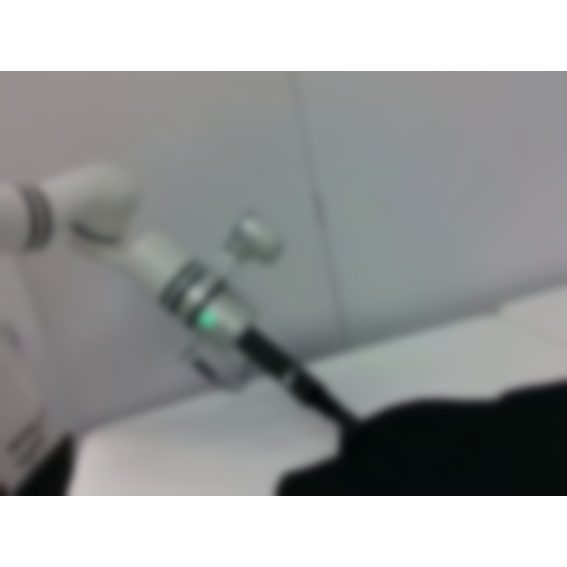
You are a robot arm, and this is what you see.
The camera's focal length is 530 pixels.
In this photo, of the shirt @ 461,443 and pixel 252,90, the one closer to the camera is the shirt @ 461,443.
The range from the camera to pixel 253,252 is 0.537m.
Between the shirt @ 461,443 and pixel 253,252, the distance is 0.268m.
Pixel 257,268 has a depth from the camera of 0.778m.
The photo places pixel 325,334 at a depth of 0.824m.
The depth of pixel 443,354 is 0.691m.
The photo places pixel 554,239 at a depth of 0.838m.
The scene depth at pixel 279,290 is 0.793m.
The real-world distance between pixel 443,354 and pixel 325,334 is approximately 0.195m.
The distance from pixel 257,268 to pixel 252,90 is 0.240m.
